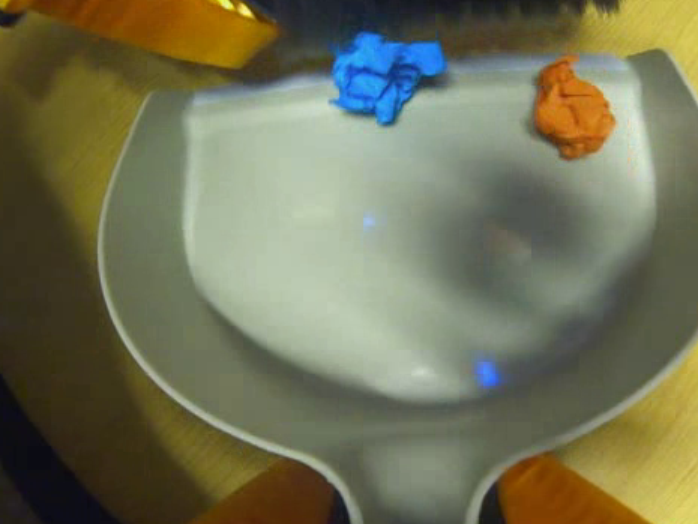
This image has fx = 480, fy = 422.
gripper opening for the blue paper scrap ... 3.7 cm
orange scrap (x, y) ... (574, 107)
